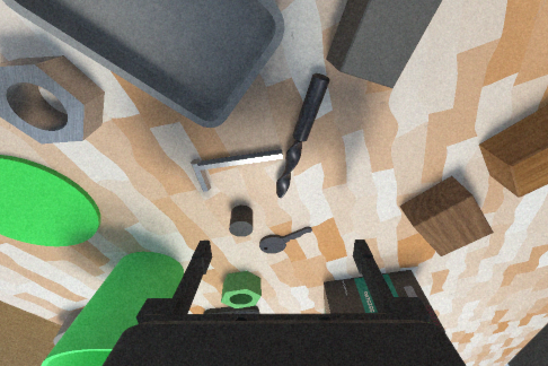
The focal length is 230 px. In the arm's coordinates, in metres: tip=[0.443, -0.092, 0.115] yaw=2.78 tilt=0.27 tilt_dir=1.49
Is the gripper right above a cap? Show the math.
Cap: pixel (241, 220)
Going straight down, the gripper lands at: (277, 201)
Offset right in the image ≈ -0.028 m
Offset up in the image ≈ -0.001 m
Image right, in the arm's axes = (cos(yaw), sin(yaw)) = (cos(2.78), sin(2.78)) = (-0.935, 0.354)
Image up, in the arm's axes = (-sin(yaw), cos(yaw)) = (-0.354, -0.935)
Move = offset right × image right + offset up × image up = -0.028 × (-0.935, 0.354) + (-0.001) × (-0.354, -0.935) = (0.027, -0.009) m
Goal = tip + move = (0.443, -0.092) + (0.027, -0.009) = (0.470, -0.101) m
Length of the move = √(0.027² + (-0.009)²) = 0.028 m
Lined up (within 0.02 m)? 0.028 ≥ 0.02, so no
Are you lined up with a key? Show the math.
Key: pixel (280, 241)
Going straight down, the gripper lands at: (277, 201)
Offset right in the image ≈ 0.002 m
Offset up in the image ≈ -0.047 m
Image right, in the arm's axes = (cos(yaw), sin(yaw)) = (cos(2.78), sin(2.78)) = (-0.935, 0.354)
Image up, in the arm's axes = (-sin(yaw), cos(yaw)) = (-0.354, -0.935)
Move = offset right × image right + offset up × image up = 0.002 × (-0.935, 0.354) + (-0.047) × (-0.354, -0.935) = (0.015, 0.045) m
Goal = tip + move = (0.443, -0.092) + (0.015, 0.045) = (0.458, -0.047) m
Length of the move = √(0.015² + 0.045²) = 0.047 m
Lined up (within 0.02 m)? 0.047 ≥ 0.02, so no
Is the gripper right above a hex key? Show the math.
Hex key: pixel (230, 160)
Going straight down, the gripper lands at: (277, 201)
Offset right in the image ≈ -0.032 m
Offset up in the image ≈ 0.047 m
Image right, in the arm's axes = (cos(yaw), sin(yaw)) = (cos(2.78), sin(2.78)) = (-0.935, 0.354)
Image up, in the arm's axes = (-sin(yaw), cos(yaw)) = (-0.354, -0.935)
Move = offset right × image right + offset up × image up = -0.032 × (-0.935, 0.354) + 0.047 × (-0.354, -0.935) = (0.013, -0.055) m
Goal = tip + move = (0.443, -0.092) + (0.013, -0.055) = (0.456, -0.147) m
Length of the move = √(0.013² + (-0.055)²) = 0.057 m
Lined up (within 0.02 m)? 0.057 ≥ 0.02, so no
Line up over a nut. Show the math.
Nut: pixel (241, 285)
Going straight down, the gripper lands at: (277, 201)
Offset right in the image ≈ -0.039 m
Offset up in the image ≈ -0.100 m
Image right, in the arm's axes = (cos(yaw), sin(yaw)) = (cos(2.78), sin(2.78)) = (-0.935, 0.354)
Image up, in the arm's axes = (-sin(yaw), cos(yaw)) = (-0.354, -0.935)
Move = offset right × image right + offset up × image up = -0.039 × (-0.935, 0.354) + (-0.100) × (-0.354, -0.935) = (0.072, 0.080) m
Goal = tip + move = (0.443, -0.092) + (0.072, 0.080) = (0.515, -0.012) m
Length of the move = √(0.072² + 0.080²) = 0.108 m
Lined up before the move (within 0.02 m)? 0.108 ≥ 0.02, so no
